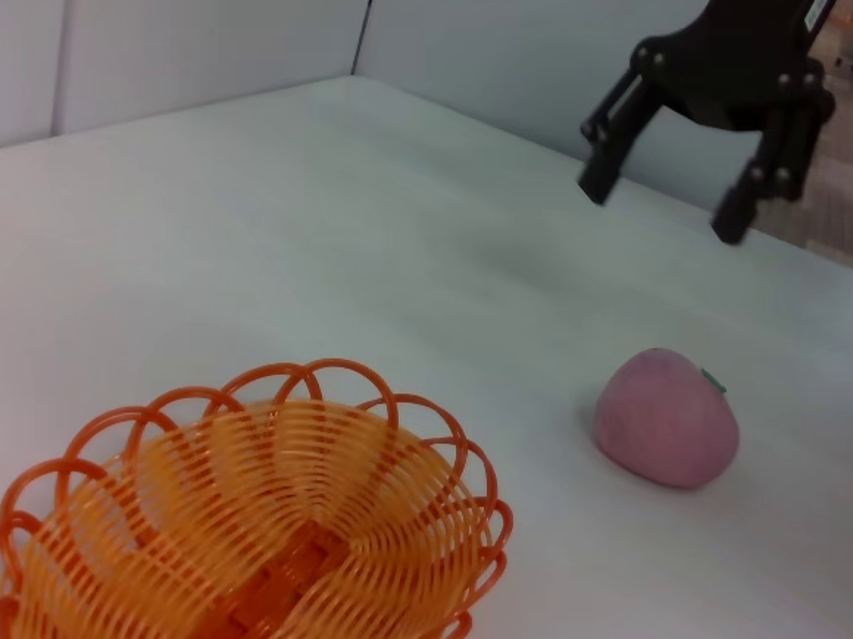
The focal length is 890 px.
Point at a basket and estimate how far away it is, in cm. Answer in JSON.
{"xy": [280, 517], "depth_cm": 30.6}
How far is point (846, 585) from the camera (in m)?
0.371
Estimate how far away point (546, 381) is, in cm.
45.0
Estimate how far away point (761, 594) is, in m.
0.351
